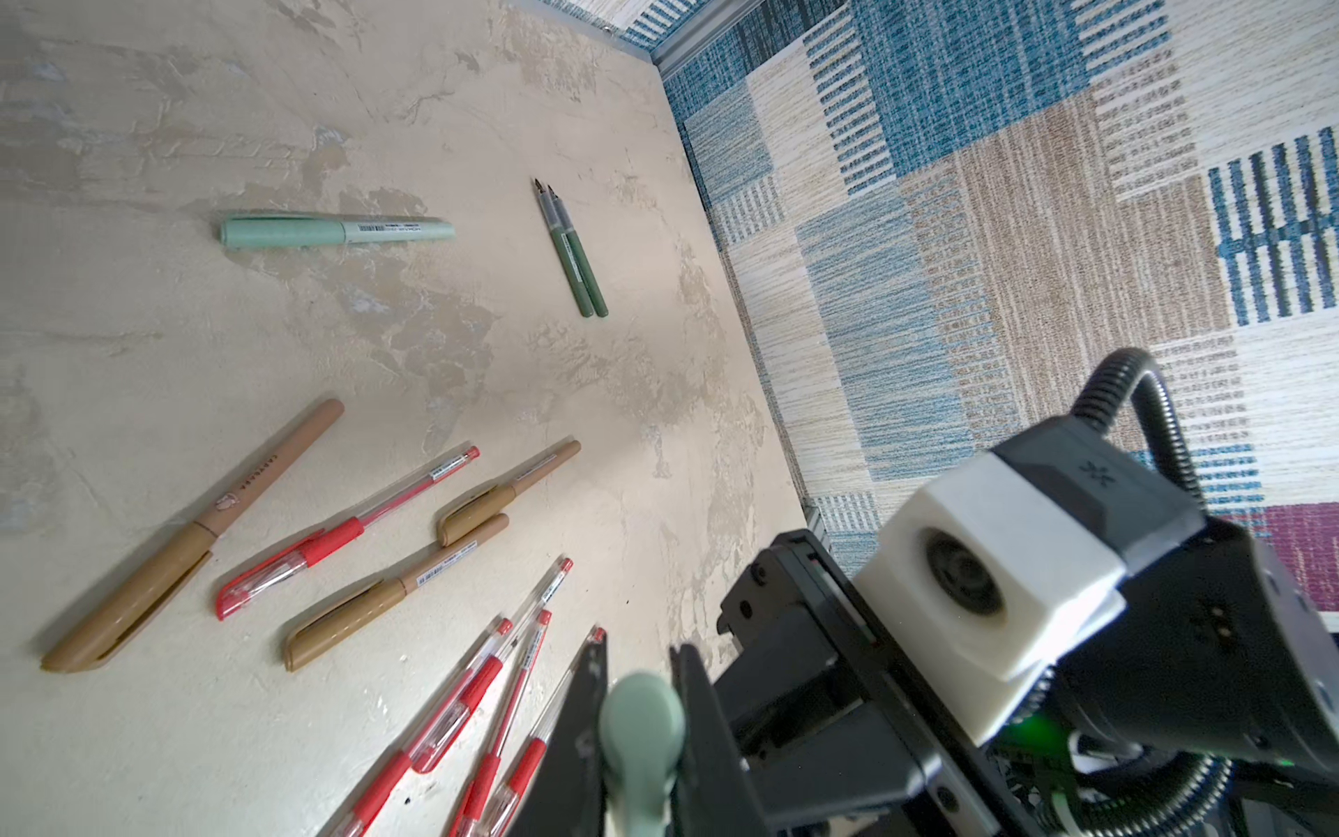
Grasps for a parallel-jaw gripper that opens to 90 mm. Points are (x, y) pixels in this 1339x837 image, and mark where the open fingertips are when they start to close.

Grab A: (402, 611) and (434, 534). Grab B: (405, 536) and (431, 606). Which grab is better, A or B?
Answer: B

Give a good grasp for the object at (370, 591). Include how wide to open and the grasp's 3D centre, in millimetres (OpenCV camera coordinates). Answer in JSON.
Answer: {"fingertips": [[426, 512], [449, 576]], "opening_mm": 41, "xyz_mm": [-128, 82, 295]}

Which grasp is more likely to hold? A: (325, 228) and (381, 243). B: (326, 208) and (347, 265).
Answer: B

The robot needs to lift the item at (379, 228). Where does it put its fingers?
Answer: [[344, 210], [365, 262]]

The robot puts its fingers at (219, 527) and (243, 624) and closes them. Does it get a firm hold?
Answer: No

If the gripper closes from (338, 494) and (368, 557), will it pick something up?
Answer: Yes

